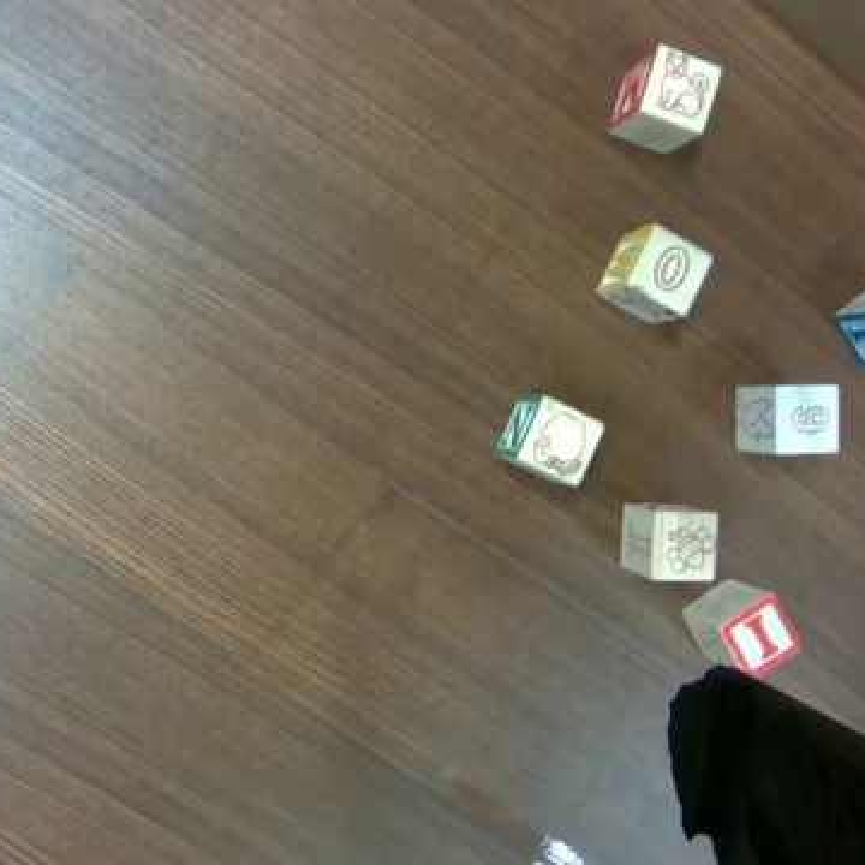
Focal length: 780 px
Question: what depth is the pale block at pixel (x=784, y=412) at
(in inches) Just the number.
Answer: 13.4

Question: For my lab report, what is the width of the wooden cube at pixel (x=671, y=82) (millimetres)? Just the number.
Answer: 39

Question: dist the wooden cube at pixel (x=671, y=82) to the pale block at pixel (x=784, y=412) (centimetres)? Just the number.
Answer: 15.0

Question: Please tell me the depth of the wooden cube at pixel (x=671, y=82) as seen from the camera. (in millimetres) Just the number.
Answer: 329

